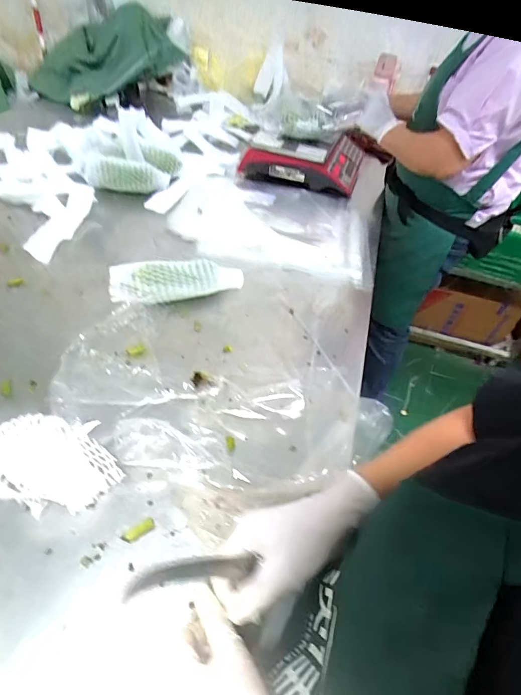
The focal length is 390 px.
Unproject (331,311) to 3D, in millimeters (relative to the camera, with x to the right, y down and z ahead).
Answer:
(146, -74, 799)

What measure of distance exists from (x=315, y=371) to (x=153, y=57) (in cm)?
155.1

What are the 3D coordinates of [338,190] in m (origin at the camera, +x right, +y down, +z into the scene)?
(0.226, -0.458, 1.125)

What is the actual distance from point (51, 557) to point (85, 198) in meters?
0.818

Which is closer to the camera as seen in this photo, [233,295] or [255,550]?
[255,550]

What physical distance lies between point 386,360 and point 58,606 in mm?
1193

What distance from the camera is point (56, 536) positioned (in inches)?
18.66

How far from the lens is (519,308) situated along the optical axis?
6.043 ft

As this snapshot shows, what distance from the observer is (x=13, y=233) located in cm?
91.5

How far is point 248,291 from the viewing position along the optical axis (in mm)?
815

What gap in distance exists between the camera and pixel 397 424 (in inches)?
66.08

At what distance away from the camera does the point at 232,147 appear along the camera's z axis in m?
1.352

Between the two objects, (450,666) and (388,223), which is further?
(388,223)

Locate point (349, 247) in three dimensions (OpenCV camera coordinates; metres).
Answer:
(0.220, -0.248, 0.955)

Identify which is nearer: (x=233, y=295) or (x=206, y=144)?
(x=233, y=295)

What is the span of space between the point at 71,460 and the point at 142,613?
196 mm

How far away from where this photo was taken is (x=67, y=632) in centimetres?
41.4

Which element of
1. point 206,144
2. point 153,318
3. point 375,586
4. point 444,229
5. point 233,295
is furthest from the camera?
point 206,144

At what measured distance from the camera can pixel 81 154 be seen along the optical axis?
1092mm

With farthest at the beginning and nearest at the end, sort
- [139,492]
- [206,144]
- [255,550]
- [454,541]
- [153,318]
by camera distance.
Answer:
[206,144] → [153,318] → [139,492] → [255,550] → [454,541]

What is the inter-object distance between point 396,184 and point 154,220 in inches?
24.76

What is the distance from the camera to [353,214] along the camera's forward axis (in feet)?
3.506

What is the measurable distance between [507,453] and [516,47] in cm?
99.0
